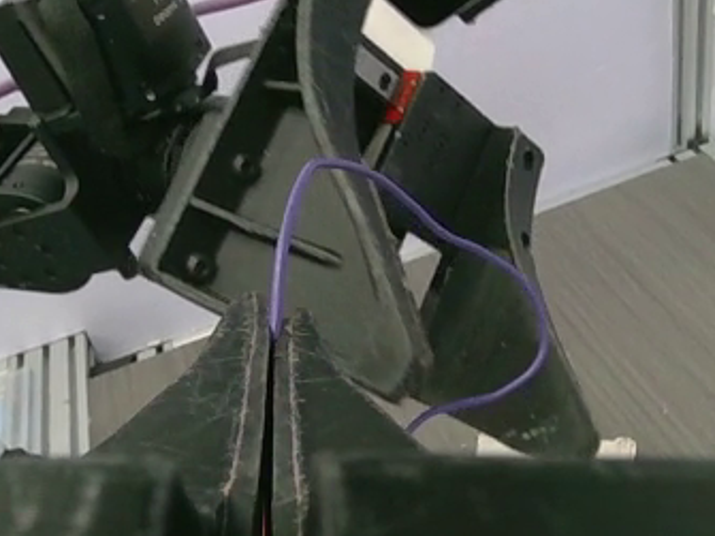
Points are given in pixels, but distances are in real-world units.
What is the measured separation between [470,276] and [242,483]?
0.207m

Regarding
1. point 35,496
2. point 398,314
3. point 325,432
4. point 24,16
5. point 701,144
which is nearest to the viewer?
point 35,496

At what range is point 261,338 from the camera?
0.123m

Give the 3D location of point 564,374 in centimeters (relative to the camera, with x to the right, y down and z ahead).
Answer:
(5.8, 3.0, 24.3)

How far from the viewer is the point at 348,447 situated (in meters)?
0.085

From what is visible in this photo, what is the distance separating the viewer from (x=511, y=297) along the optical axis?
10.33 inches

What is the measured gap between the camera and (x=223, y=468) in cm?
7.7

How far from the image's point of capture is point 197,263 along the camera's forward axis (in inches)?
8.69

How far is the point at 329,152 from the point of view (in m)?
0.206

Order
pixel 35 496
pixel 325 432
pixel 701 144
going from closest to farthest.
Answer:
pixel 35 496
pixel 325 432
pixel 701 144

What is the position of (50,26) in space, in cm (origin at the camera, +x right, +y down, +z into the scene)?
(-10.3, -8.1, 26.8)

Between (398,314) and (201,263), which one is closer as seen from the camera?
(398,314)

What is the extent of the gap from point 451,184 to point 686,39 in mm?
716

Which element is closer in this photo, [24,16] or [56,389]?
[24,16]

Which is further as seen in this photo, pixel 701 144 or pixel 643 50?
pixel 701 144

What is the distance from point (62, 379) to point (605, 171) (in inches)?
25.42

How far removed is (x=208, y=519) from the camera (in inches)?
1.73

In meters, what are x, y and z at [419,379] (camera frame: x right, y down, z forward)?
(0.013, 0.023, 0.181)

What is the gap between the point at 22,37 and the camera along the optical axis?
0.281 meters

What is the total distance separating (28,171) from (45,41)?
0.244 feet

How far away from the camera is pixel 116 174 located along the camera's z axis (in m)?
0.321

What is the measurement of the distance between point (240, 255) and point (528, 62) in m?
0.716

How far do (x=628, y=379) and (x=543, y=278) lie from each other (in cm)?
14.4
